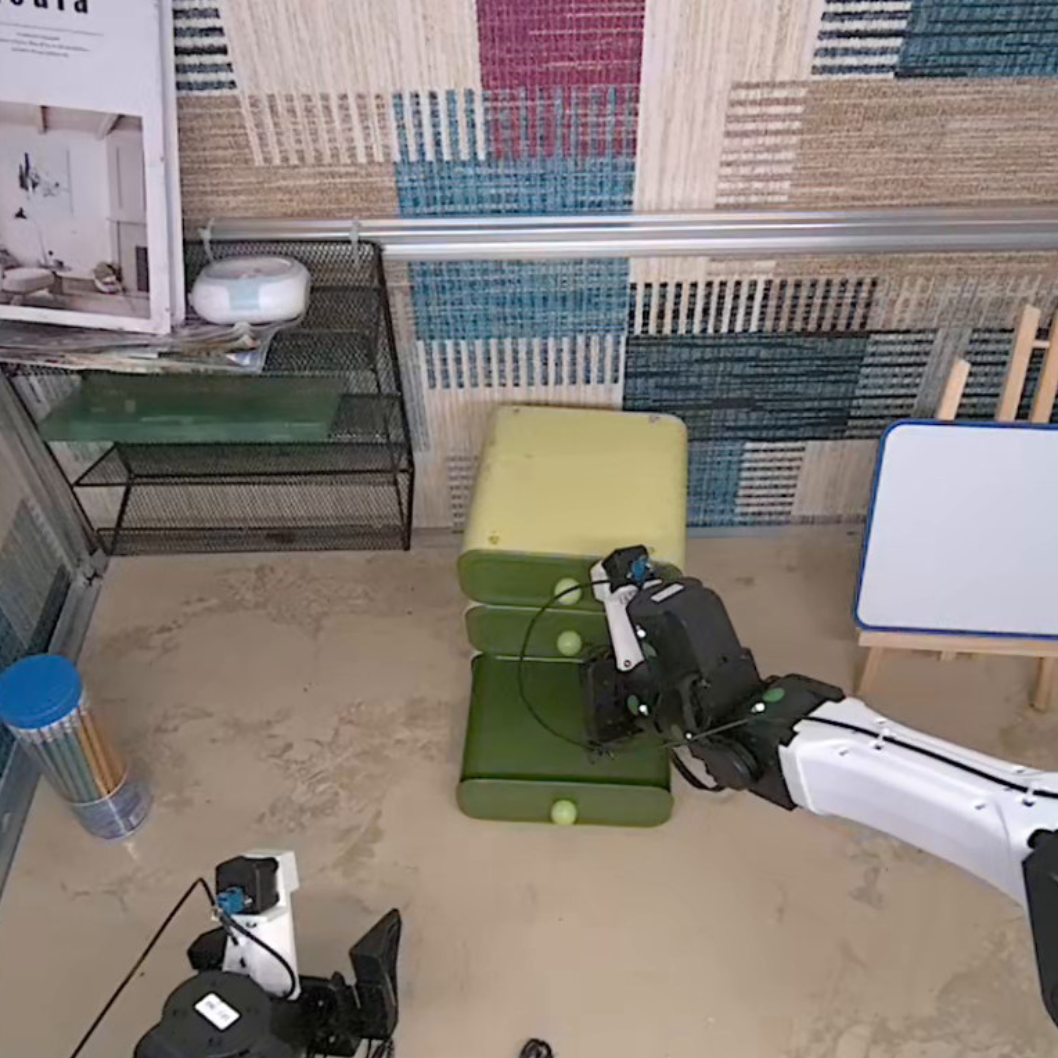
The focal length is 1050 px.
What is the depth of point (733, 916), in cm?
93.3
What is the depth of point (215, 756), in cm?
105.8
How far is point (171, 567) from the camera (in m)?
1.21
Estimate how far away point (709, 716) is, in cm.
70.9
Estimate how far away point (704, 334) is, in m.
1.07
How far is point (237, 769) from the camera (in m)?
1.05
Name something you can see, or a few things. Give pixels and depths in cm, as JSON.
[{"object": "blue framed whiteboard", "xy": [972, 513], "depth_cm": 99.3}, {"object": "white oval box", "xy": [244, 290], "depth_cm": 87.6}, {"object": "green tray on shelf", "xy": [103, 409], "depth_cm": 100.0}, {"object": "black wire mesh shelf", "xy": [249, 310], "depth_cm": 88.0}, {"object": "pencil cup blue lid", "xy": [40, 698], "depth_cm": 85.4}]
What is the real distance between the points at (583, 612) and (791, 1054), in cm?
40.4
